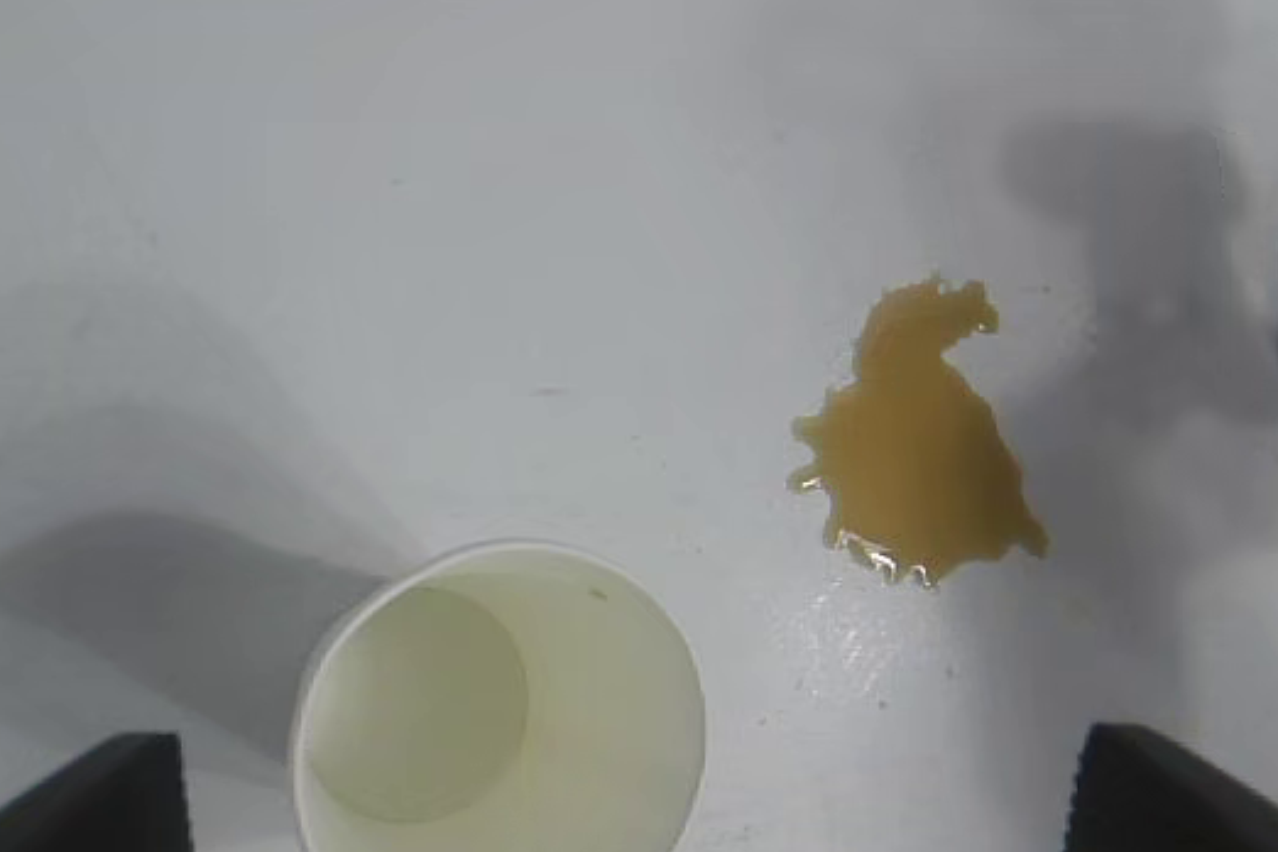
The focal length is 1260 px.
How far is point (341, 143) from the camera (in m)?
0.267
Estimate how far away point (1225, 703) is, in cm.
35.7
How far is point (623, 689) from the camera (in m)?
0.250
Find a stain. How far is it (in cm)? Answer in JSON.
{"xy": [916, 473], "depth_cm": 32.2}
